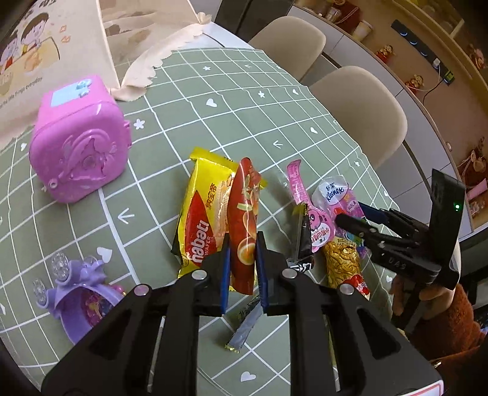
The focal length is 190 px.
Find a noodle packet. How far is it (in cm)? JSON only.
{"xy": [243, 205], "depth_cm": 11.3}
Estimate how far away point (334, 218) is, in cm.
19.9
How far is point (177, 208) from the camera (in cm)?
16.2
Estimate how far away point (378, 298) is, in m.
0.195
